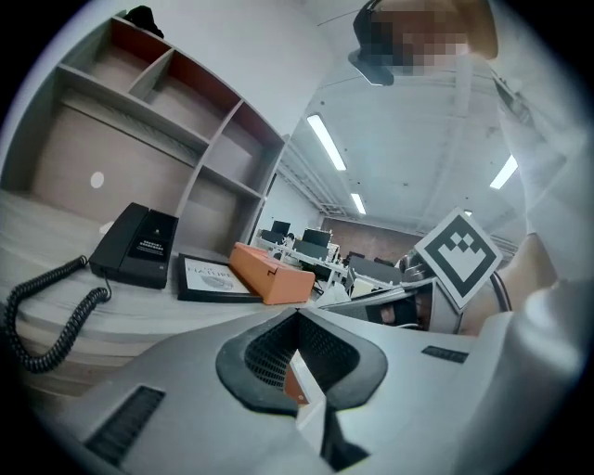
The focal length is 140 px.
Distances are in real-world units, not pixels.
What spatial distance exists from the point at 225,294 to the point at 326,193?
4349mm

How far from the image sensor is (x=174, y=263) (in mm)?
265

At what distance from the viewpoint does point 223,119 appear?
1.414ft

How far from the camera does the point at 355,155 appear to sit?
2.400 m

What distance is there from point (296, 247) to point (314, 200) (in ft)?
7.982

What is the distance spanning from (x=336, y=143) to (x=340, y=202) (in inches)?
97.82

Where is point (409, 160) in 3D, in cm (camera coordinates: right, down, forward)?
(199.8, -136.2, 189.5)

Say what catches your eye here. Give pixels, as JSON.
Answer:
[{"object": "black phone", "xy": [135, 246]}]

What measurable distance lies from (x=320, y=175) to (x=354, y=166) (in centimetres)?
99.6

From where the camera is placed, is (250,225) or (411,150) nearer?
(250,225)

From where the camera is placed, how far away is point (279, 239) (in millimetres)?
3226

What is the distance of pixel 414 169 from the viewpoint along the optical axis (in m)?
2.008

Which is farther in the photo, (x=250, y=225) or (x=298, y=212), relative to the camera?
(x=298, y=212)

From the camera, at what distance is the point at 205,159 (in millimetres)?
341

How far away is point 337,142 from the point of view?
7.381ft

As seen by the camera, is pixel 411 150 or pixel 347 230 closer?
pixel 411 150

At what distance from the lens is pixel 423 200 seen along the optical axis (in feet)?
8.812

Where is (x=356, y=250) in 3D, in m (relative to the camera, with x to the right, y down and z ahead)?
(2.175, 0.502, 4.852)
